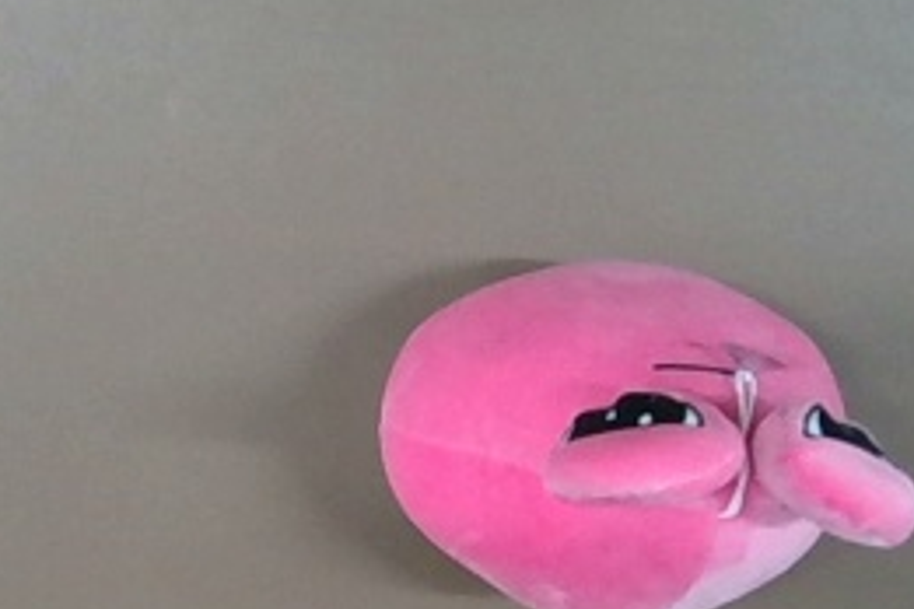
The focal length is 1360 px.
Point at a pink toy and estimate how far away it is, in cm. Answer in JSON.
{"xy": [625, 442], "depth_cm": 43.8}
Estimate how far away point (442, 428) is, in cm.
52.8
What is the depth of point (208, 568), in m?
0.635
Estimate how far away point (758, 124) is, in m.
0.580
